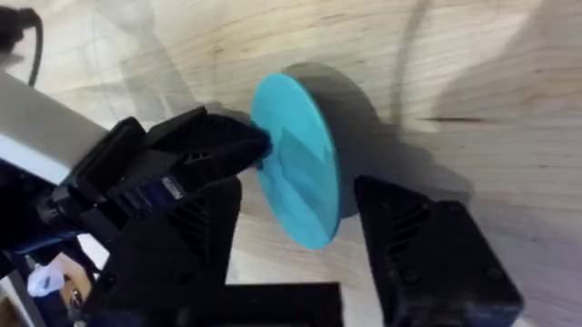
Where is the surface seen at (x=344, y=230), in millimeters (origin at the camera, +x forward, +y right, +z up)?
(243, 36, -52)

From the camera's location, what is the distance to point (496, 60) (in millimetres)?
150

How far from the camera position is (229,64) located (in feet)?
0.837

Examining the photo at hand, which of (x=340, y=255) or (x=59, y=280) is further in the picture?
(x=59, y=280)

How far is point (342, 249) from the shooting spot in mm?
251

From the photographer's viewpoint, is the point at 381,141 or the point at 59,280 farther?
the point at 59,280

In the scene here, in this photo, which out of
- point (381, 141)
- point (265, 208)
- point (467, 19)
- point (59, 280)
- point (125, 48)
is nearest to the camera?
point (467, 19)

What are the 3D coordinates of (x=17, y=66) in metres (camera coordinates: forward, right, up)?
(0.580, -0.484, 0.161)

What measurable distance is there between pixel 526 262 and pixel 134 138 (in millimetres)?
267

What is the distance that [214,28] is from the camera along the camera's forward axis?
252 mm

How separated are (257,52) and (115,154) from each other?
0.123 m

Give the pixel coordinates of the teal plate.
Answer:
(296, 173)

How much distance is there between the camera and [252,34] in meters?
0.232

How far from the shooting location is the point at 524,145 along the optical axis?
0.154 metres

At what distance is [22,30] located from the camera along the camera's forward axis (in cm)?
50.3

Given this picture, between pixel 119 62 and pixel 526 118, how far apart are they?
1.210ft

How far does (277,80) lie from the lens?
0.657 ft

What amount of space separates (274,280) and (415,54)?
0.243 metres
